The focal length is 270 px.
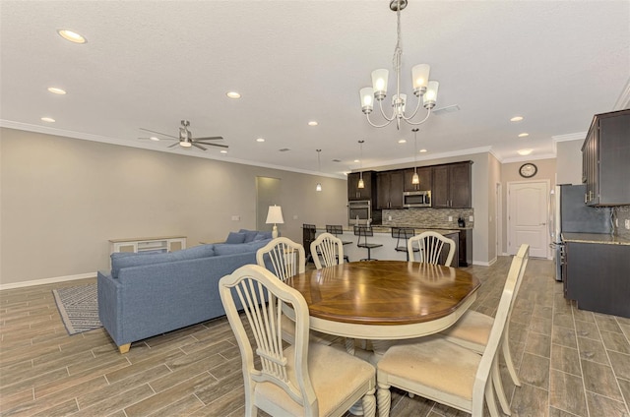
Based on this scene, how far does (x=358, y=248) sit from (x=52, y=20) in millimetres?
5230

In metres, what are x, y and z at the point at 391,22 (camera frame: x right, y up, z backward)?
(0.58, 1.41, -2.05)

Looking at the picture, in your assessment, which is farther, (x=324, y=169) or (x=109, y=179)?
(x=324, y=169)

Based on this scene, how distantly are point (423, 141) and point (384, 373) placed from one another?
5.13 metres

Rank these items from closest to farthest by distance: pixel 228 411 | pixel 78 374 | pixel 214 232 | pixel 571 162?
pixel 228 411 → pixel 78 374 → pixel 571 162 → pixel 214 232

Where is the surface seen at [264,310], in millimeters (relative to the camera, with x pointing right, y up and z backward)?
(-224, -450, -1203)

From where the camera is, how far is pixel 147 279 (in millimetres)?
2652

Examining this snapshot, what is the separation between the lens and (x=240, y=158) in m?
7.37

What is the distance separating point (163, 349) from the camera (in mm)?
2609

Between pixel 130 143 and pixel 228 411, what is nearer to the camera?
pixel 228 411

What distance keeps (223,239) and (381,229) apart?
4084mm

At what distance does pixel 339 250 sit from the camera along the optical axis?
2.94 m

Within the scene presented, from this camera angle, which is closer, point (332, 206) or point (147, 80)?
point (147, 80)

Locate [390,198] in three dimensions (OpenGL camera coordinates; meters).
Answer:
(2.14, 0.29, -7.76)

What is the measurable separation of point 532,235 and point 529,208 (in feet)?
2.33

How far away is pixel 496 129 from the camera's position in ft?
15.8

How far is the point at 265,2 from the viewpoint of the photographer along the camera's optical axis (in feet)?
6.14

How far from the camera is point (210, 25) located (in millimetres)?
2107

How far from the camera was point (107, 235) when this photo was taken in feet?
17.6

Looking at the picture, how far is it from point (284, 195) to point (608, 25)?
7380 mm

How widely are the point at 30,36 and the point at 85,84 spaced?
86 centimetres

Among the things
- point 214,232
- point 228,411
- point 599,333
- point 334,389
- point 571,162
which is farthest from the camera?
point 214,232

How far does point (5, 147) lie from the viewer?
4449 millimetres
